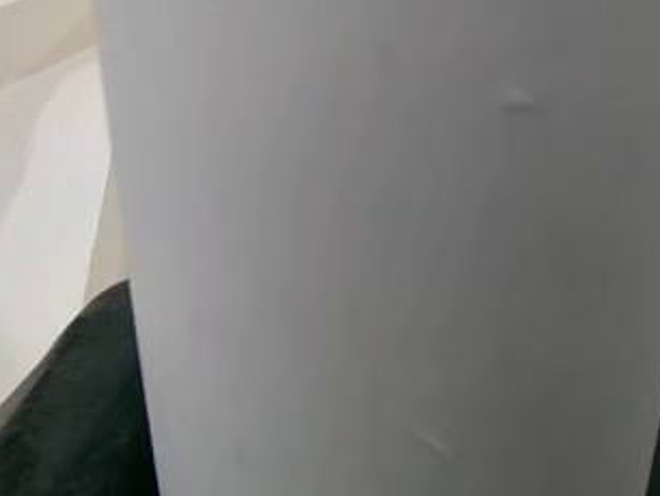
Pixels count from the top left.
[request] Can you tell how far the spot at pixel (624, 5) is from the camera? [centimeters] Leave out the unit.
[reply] 4.8
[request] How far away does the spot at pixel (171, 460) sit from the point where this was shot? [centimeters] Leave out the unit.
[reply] 6.5
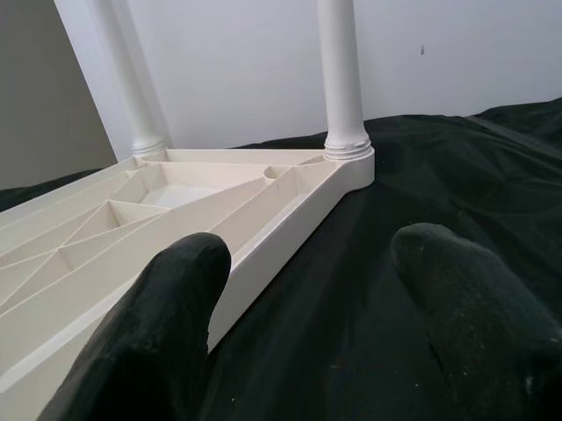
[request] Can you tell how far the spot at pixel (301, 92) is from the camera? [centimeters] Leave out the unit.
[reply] 53.5
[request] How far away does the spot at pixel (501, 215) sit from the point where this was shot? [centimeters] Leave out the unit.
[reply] 26.1
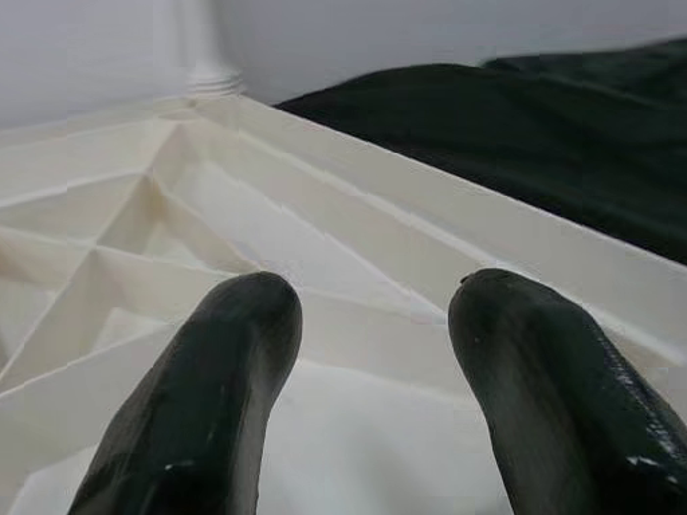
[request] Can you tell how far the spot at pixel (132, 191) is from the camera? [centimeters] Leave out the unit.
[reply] 29.7
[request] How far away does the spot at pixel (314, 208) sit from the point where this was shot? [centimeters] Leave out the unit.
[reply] 31.6
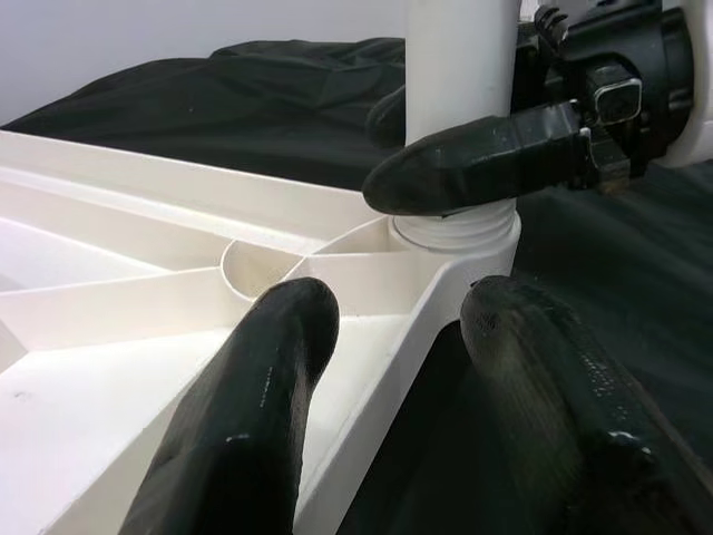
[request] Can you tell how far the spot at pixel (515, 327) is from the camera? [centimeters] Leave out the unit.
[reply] 7.5
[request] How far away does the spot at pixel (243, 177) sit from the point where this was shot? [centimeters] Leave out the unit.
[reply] 23.5
